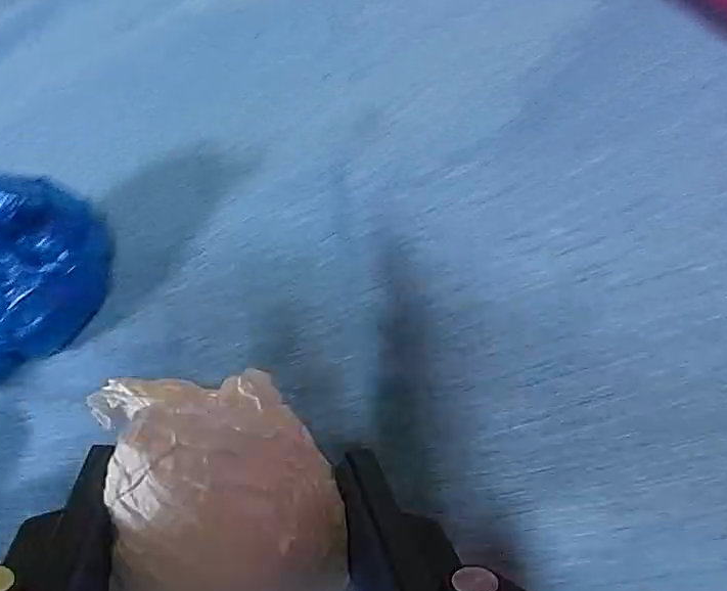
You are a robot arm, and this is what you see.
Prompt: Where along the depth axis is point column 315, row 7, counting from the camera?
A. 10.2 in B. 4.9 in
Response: A. 10.2 in

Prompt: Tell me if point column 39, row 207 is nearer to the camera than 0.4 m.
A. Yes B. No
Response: A. Yes

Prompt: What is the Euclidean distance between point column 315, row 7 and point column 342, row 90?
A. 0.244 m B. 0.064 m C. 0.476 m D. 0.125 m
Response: B. 0.064 m

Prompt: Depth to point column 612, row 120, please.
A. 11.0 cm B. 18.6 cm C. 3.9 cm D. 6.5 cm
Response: B. 18.6 cm

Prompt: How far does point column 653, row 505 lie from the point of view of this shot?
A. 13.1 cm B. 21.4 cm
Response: A. 13.1 cm

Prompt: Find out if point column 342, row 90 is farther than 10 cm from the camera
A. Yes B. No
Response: A. Yes

